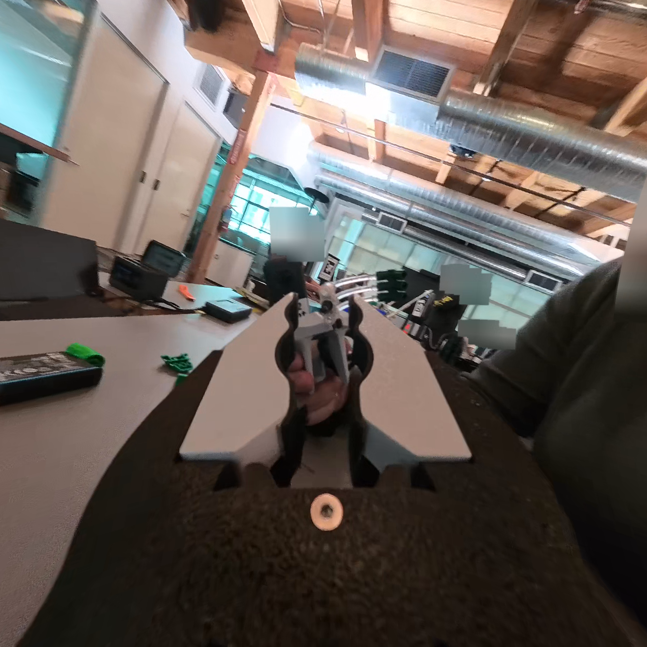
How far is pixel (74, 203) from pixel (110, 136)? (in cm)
91 cm

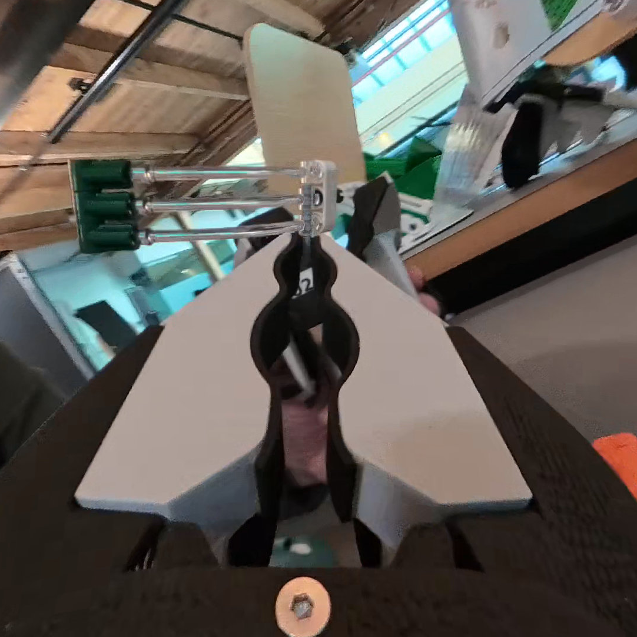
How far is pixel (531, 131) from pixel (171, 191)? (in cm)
403 cm

